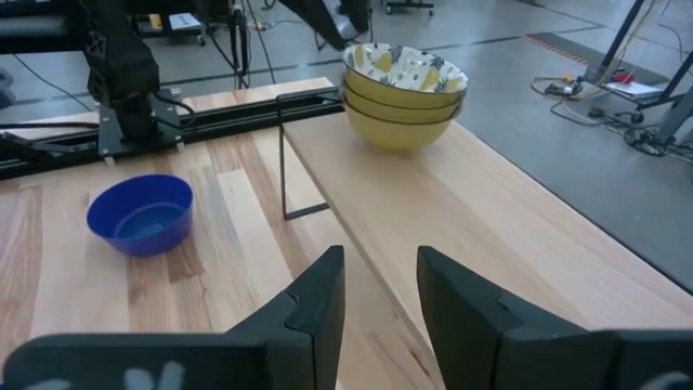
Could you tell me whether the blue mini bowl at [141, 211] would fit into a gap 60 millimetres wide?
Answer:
no
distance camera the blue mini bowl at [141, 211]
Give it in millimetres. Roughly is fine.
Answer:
476
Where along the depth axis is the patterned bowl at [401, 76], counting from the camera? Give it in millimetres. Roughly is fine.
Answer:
378
